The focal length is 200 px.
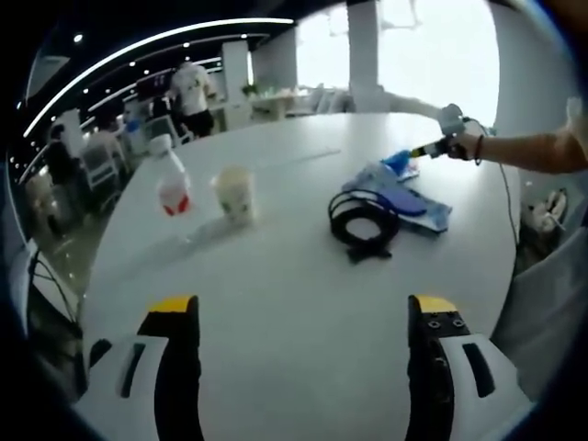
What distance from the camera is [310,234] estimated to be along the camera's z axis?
294 millimetres

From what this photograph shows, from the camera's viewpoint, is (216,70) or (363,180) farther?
(216,70)

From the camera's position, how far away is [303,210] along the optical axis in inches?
13.44

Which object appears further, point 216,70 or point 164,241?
point 216,70

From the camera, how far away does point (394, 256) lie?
9.86 inches

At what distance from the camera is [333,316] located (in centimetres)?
19.1

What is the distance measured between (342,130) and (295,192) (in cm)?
55.9

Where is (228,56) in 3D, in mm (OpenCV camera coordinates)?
(-2009, -4362, 3710)

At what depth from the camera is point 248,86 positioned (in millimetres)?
2874

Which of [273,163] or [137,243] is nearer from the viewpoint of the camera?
[137,243]

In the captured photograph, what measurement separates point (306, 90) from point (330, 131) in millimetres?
3046

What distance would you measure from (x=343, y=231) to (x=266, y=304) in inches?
5.96

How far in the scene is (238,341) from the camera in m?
0.167

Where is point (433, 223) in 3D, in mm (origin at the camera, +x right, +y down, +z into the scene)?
(225, 13, 279)

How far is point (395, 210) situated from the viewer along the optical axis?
31.0 cm

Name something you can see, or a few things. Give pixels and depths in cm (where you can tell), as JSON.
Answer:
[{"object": "windows", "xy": [413, 46]}, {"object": "tabletop", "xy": [295, 275], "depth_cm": 23.8}]

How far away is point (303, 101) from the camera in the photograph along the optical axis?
9.312 feet

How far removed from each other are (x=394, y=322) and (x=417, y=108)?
8.368ft
